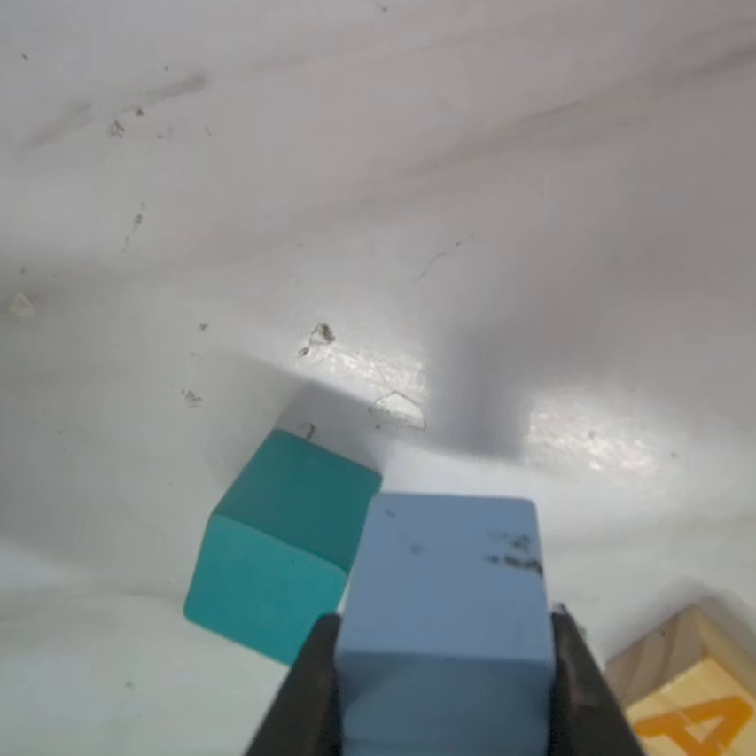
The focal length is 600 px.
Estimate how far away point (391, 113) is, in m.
0.117
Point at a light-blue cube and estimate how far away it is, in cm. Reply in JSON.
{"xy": [444, 649], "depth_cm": 8.1}
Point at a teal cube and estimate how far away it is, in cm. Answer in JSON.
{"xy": [278, 549], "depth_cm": 11.8}
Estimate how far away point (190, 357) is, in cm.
14.2
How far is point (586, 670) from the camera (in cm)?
7.9
